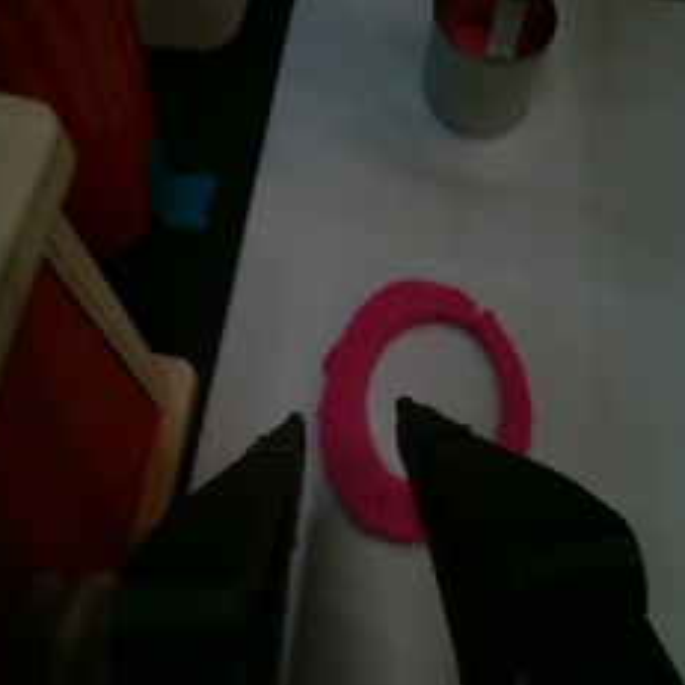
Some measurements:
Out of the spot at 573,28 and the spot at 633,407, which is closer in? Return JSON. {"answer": "spot at 633,407"}
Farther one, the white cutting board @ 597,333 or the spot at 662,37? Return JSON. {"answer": "spot at 662,37"}
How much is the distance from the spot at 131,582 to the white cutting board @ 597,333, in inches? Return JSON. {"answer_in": 7.5}
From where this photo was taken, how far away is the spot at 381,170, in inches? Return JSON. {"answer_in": 8.8}
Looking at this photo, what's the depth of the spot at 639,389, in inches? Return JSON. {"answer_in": 7.4}
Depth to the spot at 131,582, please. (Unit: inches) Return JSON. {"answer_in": 2.8}
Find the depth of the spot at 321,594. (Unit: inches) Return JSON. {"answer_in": 6.4}
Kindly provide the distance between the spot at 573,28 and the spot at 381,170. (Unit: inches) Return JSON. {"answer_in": 5.3}
